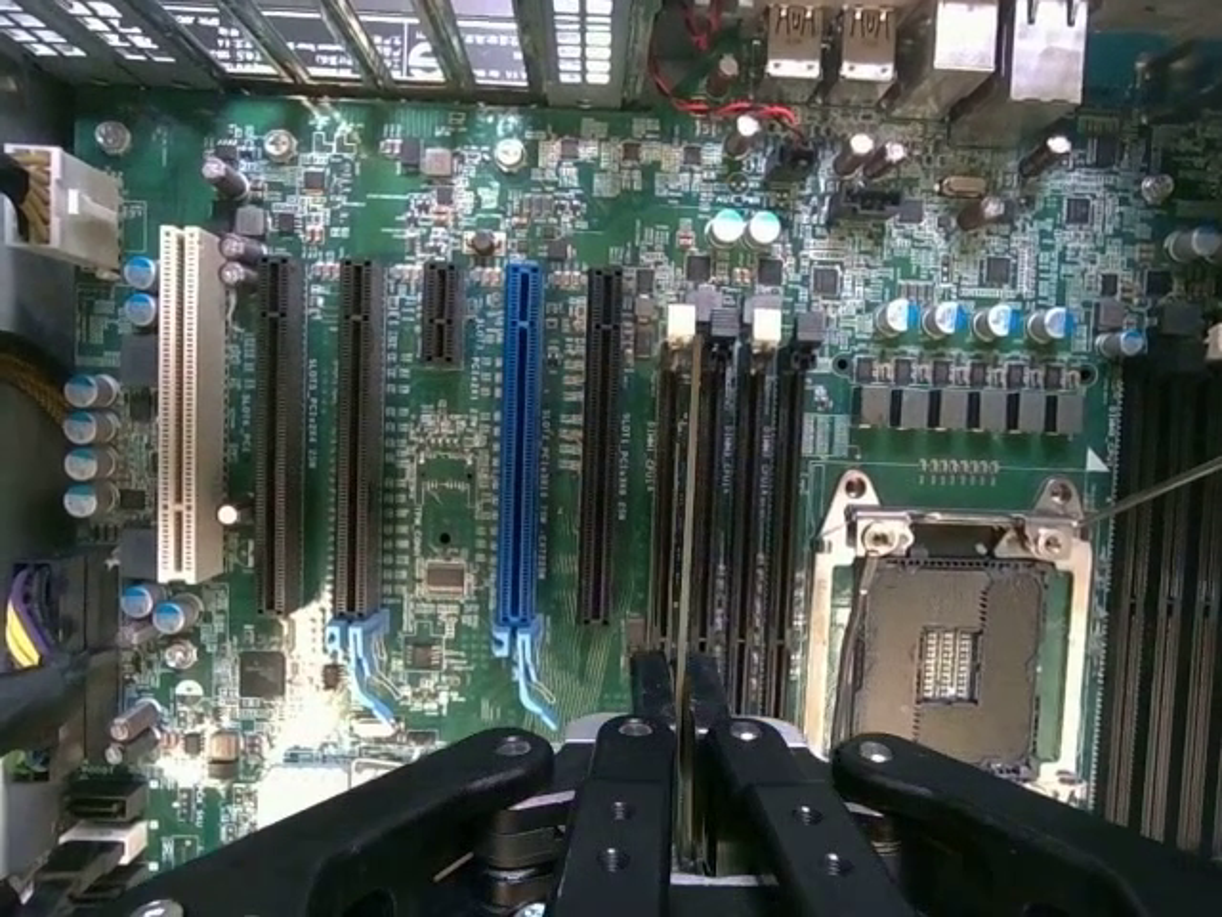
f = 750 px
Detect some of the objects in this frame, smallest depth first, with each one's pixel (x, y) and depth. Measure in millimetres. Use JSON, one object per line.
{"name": "white power connector", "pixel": [81, 203], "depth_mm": 169}
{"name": "white expansion slot", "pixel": [191, 297], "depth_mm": 176}
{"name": "black expansion slot", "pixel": [361, 329], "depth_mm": 181}
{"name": "black expansion slot", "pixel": [279, 453], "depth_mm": 182}
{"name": "black expansion slot", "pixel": [797, 360], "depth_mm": 183}
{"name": "black expansion slot", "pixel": [443, 300], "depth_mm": 183}
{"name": "blue expansion slot", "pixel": [516, 627], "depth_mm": 187}
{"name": "black expansion slot", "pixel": [604, 346], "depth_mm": 187}
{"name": "black memory slot", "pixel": [711, 438], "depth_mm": 192}
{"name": "black memory slot", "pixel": [751, 407], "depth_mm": 192}
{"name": "black memory slot", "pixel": [663, 530], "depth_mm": 194}
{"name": "green computer motherboard", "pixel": [959, 365], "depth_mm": 197}

